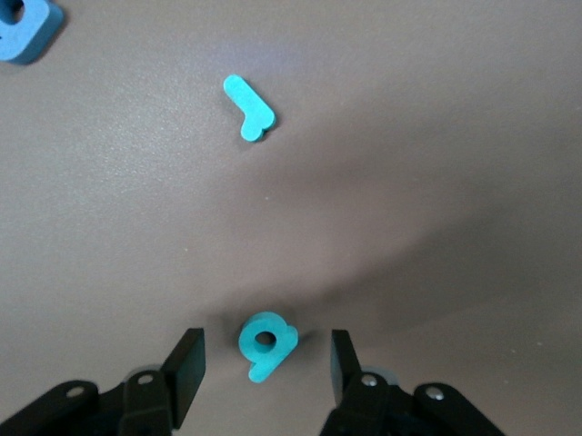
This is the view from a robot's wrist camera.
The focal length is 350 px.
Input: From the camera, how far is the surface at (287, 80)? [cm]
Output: 14.8 cm.
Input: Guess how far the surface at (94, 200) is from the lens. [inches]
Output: 6.3 in.
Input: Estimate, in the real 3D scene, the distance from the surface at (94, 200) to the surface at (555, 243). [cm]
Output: 21.2 cm.
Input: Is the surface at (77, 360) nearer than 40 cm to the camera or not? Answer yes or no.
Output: Yes.
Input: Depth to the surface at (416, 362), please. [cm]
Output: 17.3 cm.
